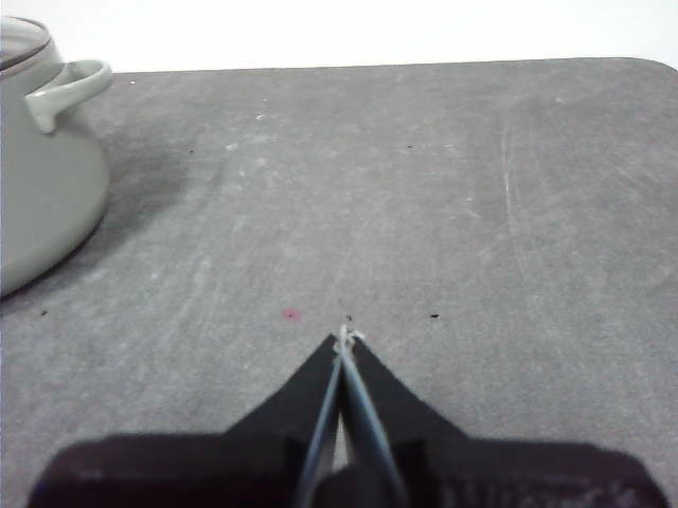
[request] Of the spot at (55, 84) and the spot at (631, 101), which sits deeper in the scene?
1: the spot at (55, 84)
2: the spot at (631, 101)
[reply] 2
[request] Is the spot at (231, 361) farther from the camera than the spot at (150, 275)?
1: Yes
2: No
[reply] 2
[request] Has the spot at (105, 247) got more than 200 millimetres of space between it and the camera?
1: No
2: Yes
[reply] 2
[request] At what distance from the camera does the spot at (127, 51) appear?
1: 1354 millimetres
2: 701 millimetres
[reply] 2
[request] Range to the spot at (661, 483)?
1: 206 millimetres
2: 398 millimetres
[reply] 1
